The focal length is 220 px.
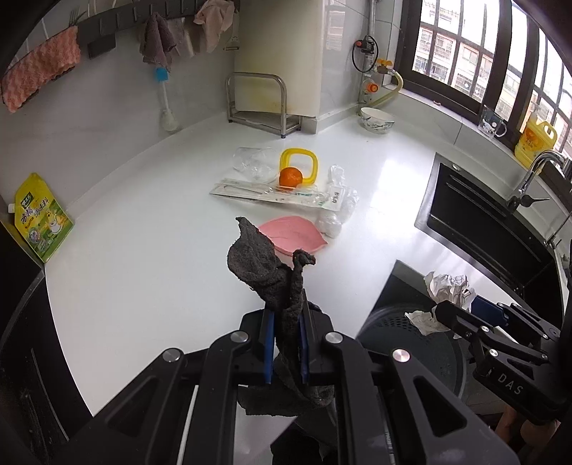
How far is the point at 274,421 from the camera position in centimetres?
17.3

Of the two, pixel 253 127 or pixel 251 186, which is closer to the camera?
pixel 251 186

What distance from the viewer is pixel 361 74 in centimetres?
57.5

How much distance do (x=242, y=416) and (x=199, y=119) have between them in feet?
2.18

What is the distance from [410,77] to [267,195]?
32.00 inches

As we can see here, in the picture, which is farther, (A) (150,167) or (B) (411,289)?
(A) (150,167)

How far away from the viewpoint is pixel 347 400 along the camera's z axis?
0.158 feet

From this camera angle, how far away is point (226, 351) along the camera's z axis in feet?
0.23

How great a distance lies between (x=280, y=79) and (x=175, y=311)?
501 mm

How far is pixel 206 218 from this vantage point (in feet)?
1.13

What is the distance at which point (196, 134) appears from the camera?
0.54 metres

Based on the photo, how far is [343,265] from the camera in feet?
0.98

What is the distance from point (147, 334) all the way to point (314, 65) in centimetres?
57.2

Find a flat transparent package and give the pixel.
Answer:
(265, 193)

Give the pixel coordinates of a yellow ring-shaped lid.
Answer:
(299,166)

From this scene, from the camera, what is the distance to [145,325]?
227 millimetres

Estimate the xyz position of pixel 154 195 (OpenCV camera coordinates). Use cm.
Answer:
(-26.5, -8.9, 38.0)

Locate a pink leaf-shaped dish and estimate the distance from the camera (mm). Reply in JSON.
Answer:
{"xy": [291, 238], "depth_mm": 301}

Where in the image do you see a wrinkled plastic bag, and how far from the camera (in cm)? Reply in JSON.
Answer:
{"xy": [340, 207], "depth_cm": 30.0}

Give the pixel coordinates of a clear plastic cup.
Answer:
(254, 168)

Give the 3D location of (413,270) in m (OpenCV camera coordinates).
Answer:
(0.197, 0.047, 0.295)

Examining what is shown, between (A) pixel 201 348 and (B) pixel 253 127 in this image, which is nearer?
(A) pixel 201 348

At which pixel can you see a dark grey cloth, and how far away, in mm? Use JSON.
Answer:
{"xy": [272, 279], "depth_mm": 102}
